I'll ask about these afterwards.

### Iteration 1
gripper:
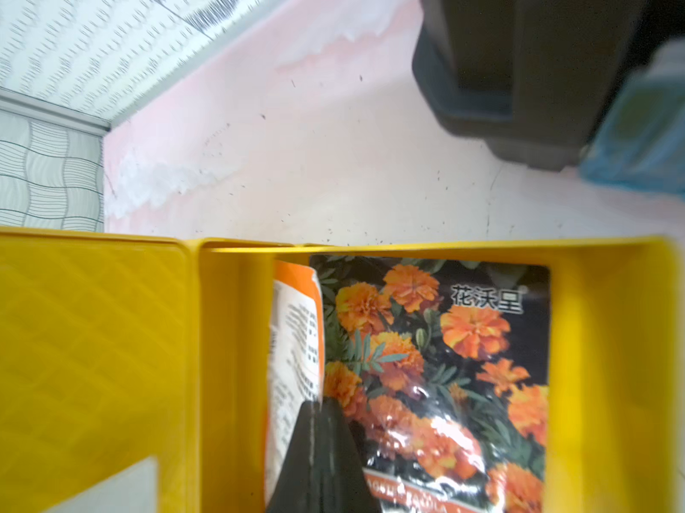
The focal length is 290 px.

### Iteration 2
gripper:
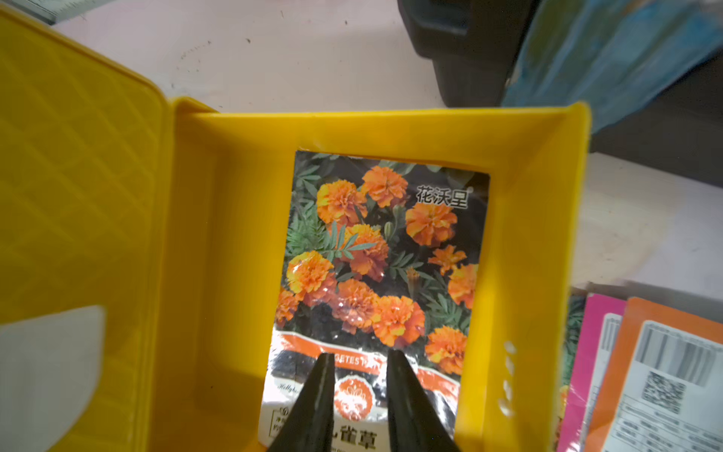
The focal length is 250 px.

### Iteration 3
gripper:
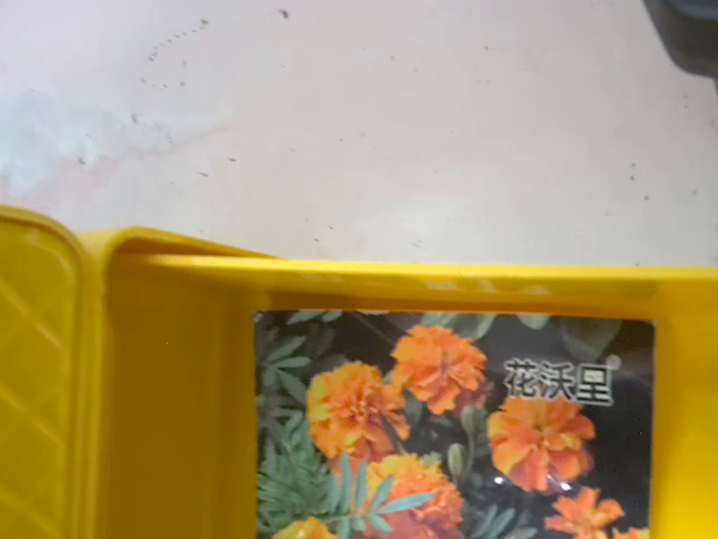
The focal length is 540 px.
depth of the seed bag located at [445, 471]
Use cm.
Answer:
14.4 cm
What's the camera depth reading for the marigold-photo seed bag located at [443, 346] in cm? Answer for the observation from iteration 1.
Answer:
14.6 cm
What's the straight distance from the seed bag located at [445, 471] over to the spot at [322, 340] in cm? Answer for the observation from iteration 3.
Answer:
5.0 cm
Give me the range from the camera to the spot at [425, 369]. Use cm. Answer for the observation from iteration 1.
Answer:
14.7 cm
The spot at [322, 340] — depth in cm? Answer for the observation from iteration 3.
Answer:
16.2 cm
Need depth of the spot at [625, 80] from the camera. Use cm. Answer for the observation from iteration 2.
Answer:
8.5 cm
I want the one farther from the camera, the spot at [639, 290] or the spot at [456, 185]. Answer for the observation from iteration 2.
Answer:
The spot at [639, 290]
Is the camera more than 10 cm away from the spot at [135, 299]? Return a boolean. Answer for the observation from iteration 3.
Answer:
True
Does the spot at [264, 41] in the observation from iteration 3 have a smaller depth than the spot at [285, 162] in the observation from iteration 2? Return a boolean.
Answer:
False
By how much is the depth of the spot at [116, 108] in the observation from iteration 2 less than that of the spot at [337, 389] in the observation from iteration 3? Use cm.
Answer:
6.8 cm
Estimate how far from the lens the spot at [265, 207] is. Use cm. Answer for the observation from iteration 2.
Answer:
16.3 cm
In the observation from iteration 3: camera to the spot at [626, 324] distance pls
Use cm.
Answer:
12.7 cm
